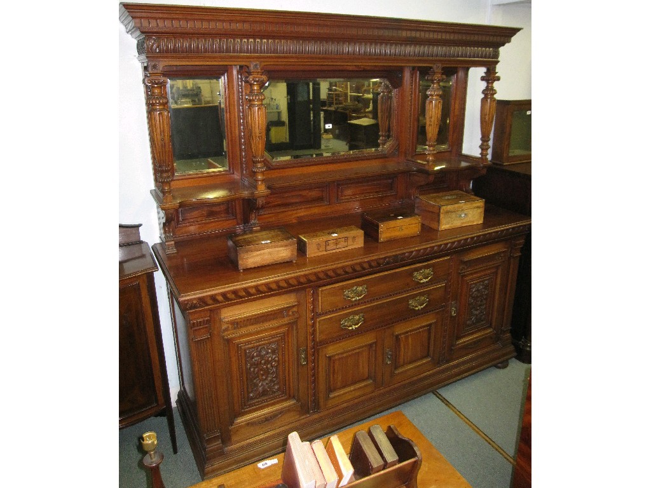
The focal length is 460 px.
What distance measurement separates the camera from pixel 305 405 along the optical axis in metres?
2.42

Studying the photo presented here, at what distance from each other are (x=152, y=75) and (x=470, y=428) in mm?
2467

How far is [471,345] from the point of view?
9.77ft

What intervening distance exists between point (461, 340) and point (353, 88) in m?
1.70

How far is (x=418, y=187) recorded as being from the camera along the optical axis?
2959 mm

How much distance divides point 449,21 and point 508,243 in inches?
54.0

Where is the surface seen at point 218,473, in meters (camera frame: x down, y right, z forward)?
(1.13, -0.53, 2.25)

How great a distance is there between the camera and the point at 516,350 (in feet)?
10.7

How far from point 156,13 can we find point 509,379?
2.92 metres

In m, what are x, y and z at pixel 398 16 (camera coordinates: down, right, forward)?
(-1.34, 0.43, 2.70)

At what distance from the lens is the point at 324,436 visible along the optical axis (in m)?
2.51

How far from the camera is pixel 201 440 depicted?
2291 millimetres

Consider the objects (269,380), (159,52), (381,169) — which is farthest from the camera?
(381,169)

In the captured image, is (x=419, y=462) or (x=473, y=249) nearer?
(x=419, y=462)

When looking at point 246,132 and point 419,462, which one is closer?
point 419,462

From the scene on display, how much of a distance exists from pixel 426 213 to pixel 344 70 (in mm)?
950

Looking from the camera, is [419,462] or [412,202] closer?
[419,462]

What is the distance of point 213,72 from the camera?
88.5 inches

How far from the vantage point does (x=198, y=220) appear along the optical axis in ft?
7.86

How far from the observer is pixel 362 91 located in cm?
271

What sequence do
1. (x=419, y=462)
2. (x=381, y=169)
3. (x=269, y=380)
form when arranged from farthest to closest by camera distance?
(x=381, y=169) → (x=269, y=380) → (x=419, y=462)

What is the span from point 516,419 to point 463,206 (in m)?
1.30

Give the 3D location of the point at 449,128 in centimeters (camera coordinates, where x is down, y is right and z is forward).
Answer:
(-77, 82, 303)
